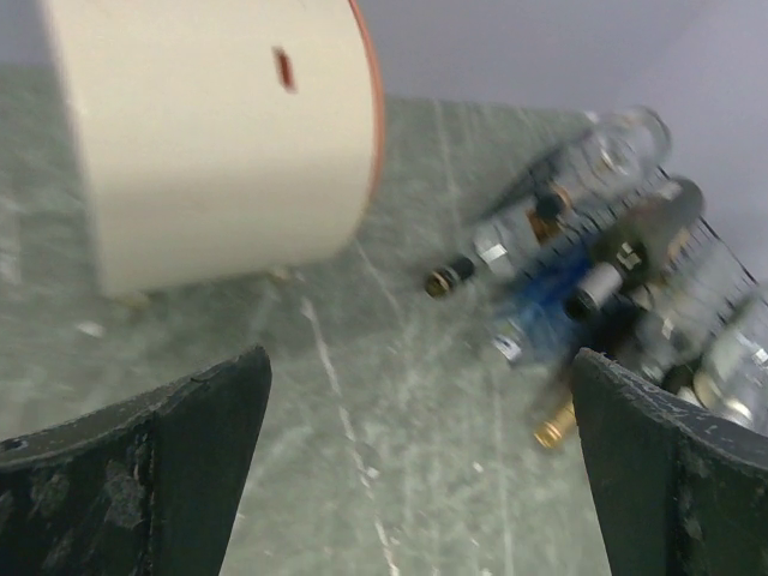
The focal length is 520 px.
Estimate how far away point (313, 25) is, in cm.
30.9
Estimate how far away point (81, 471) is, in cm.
7.0
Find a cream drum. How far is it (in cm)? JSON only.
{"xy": [222, 93], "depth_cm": 27.7}
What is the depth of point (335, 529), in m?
0.43
